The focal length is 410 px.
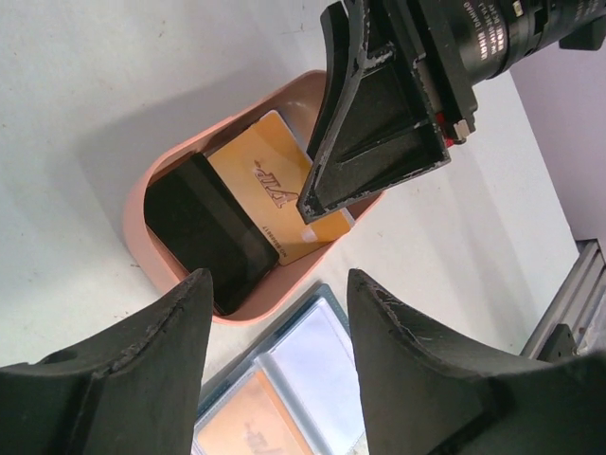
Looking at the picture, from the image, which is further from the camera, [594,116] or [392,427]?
[594,116]

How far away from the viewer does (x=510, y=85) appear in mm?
572

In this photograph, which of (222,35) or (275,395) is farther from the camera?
(222,35)

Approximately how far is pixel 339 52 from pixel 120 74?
0.130 metres

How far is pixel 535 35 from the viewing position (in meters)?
0.216

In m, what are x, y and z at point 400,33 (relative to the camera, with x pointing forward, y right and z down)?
(0.191, 0.045, -0.090)

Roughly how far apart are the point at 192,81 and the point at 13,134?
0.112 meters

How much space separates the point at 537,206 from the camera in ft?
1.818

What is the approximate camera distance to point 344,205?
0.730 feet

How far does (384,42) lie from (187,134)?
131 millimetres

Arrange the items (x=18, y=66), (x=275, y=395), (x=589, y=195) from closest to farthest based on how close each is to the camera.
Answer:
1. (x=18, y=66)
2. (x=275, y=395)
3. (x=589, y=195)

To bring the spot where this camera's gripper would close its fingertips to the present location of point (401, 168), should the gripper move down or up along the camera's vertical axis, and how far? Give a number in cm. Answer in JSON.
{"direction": "up", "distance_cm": 5.0}

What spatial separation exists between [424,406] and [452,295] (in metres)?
0.357

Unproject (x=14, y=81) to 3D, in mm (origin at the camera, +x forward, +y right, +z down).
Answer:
(200, -148, -75)

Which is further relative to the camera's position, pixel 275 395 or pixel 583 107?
pixel 583 107

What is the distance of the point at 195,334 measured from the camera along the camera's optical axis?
0.115 m

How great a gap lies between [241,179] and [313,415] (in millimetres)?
160

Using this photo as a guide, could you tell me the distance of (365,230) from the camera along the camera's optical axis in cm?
34.1

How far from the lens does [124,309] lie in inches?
8.44

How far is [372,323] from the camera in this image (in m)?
0.106

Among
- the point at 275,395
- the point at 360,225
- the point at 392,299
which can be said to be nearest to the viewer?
the point at 392,299

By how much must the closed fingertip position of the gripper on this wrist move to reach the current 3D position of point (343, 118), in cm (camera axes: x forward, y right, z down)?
(5.8, 2.9, -7.4)

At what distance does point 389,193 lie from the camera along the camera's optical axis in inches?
14.53

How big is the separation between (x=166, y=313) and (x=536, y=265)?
53.6cm

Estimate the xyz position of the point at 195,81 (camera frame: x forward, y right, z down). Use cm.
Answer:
(26.6, -7.1, -9.7)

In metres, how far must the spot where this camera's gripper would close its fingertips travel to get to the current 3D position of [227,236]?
0.104

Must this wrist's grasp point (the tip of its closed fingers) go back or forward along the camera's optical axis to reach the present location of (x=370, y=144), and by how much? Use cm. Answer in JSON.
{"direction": "forward", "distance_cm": 6.5}
